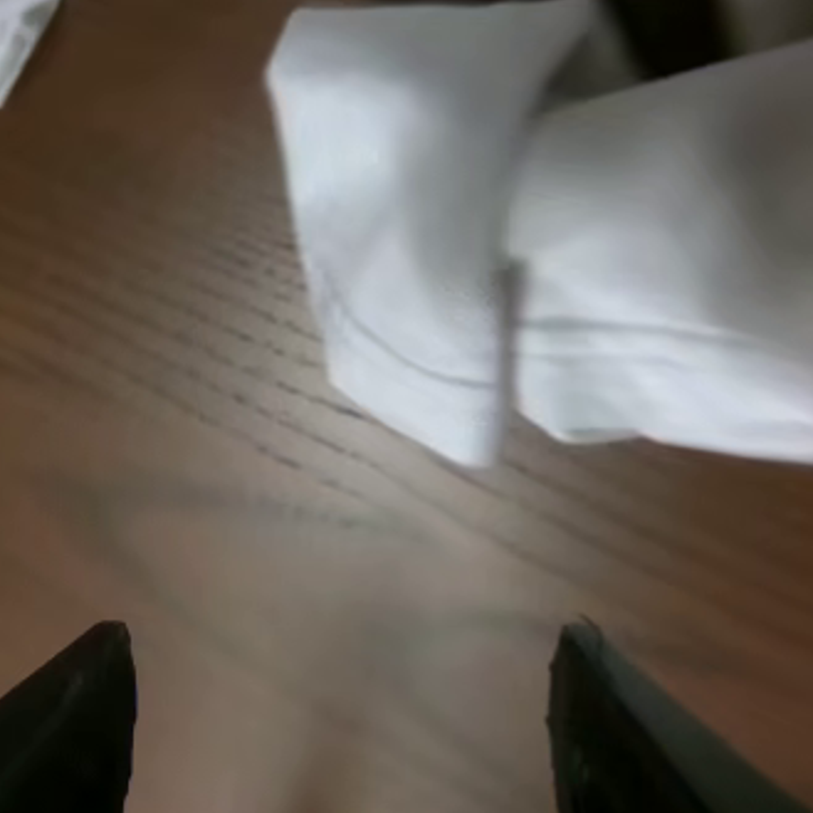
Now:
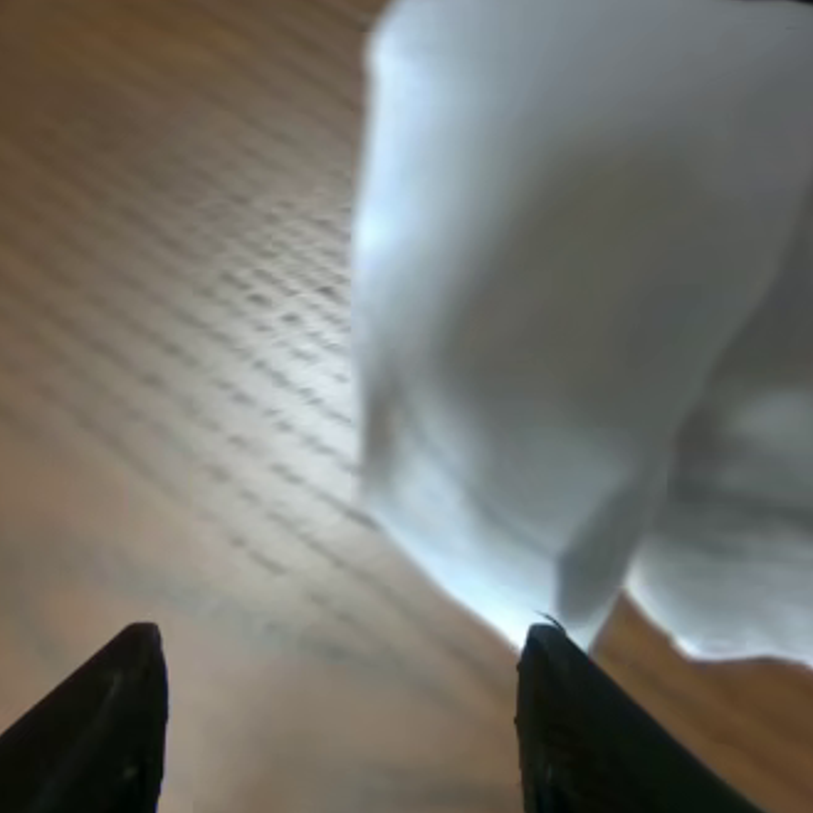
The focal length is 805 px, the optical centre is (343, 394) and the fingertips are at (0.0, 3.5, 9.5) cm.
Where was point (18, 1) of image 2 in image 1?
[43, 81]
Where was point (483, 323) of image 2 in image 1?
[364, 238]
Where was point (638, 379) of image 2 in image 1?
[456, 253]
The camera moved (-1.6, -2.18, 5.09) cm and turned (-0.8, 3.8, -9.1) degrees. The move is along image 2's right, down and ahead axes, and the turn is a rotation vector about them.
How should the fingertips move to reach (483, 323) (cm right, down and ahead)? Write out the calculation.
Match in image 1: (364, 238)
Lens distortion: small
Corrected for the turn = (364, 238) rotated by (0.8, -3.8, 9.1) degrees = (336, 228)
Disparity in x = 336 - 483 = -147 px
Pixels from centre = 336 - 343 = -7 px
Depth = (focal length · move right - pixels from centre · move ahead) / disparity = (805 · (-1.6) - (-7) · 5.09) / (-147) = (-1288 - (-35.63)) / (-147) = -1252.37 / (-147) = 8.5 cm
Right of the camera = (x - centre x) · depth / focal length = (483 - 343) · 8.5 / 805 = 1.5 cm
Down from the camera = (y - centre y) · depth / focal length = (323 - 394) · 8.5 / 805 = -0.7 cm
Offset = (right, down, depth) - fingertips = (1.5, -0.7, 8.5) - (0.0, 3.5, 9.5) = (1.5, -4.2, -1.0) cm
Would the fingertips close on that exact spot? no
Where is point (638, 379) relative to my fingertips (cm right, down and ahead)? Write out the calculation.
Match in image 1: (456, 253)
Lens distortion: small
Corrected for the turn = (456, 253) rotated by (0.8, -3.8, 9.1) degrees = (424, 258)
Disparity in x = 424 - 638 = -214 px
Pixels from centre = 424 - 343 = 81 px
Depth = (focal length · move right - pixels from centre · move ahead) / disparity = (805 · (-1.6) - 81 · 5.09) / (-214) = (-1288 - 412.29) / (-214) = -1700.29 / (-214) = 7.9 cm
Right of the camera = (x - centre x) · depth / focal length = (638 - 343) · 7.9 / 805 = 2.9 cm
Down from the camera = (y - centre y) · depth / focal length = (379 - 394) · 7.9 / 805 = -0.1 cm
Offset = (right, down, depth) - fingertips = (2.9, -0.1, 7.9) - (0.0, 3.5, 9.5) = (2.9, -3.6, -1.6) cm
Would the fingertips close on that exact spot? no
